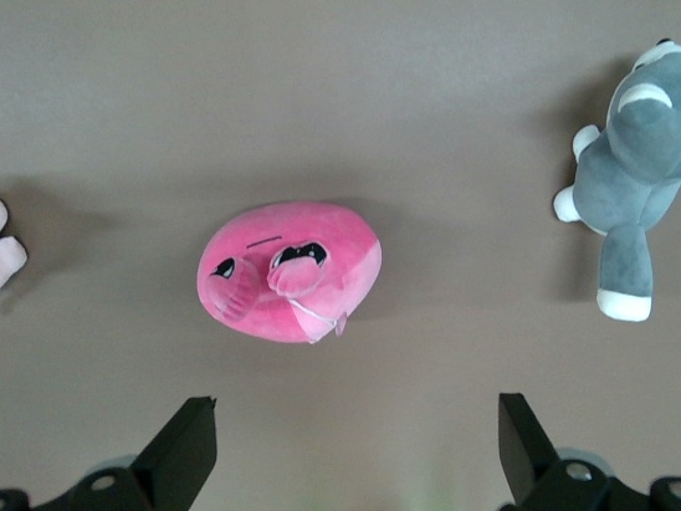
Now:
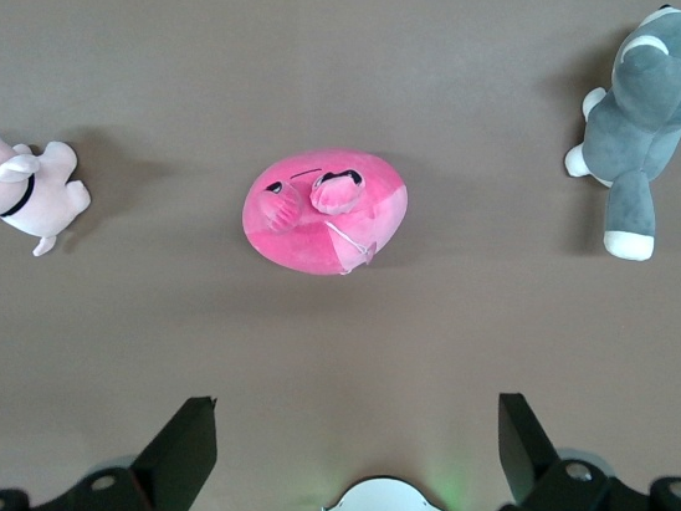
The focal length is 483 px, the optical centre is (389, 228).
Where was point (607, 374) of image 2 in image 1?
[597, 422]
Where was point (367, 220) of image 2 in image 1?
[335, 292]
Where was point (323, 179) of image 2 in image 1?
[282, 259]
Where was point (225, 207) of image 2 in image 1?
[180, 260]
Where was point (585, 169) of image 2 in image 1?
[576, 216]
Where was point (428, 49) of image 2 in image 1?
[401, 83]
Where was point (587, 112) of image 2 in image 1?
[578, 152]
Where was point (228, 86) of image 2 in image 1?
[176, 128]
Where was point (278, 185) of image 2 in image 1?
[231, 265]
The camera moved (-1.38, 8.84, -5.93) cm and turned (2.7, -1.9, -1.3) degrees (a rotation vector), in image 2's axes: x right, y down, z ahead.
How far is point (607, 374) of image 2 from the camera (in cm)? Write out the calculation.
Match in image 1: (597, 422)
Lens distortion: small
Without the rotation = (597, 422) rotated by (-2.7, 1.9, 1.3) degrees = (616, 457)
Shift in y = 457 - 374 = 83 px
Pixels from centre = 457 - 228 = 229 px
Depth = (focal length * move down - pixels from centre * move ahead) / shift = (483 * 8.84 - 229 * (-5.93)) / 83 = (4269.72 - (-1357.97)) / 83 = 5627.69 / 83 = 67.8 cm
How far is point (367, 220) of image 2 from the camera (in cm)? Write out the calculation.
Match in image 1: (335, 292)
Lens distortion: small
Without the rotation = (335, 292) rotated by (-2.7, 1.9, 1.3) degrees = (349, 314)
Shift in y = 314 - 220 = 94 px
Pixels from centre = 314 - 228 = 86 px
Depth = (focal length * move down - pixels from centre * move ahead) / shift = (483 * 8.84 - 86 * (-5.93)) / 94 = (4269.72 - (-509.98)) / 94 = 4779.7 / 94 = 50.8 cm
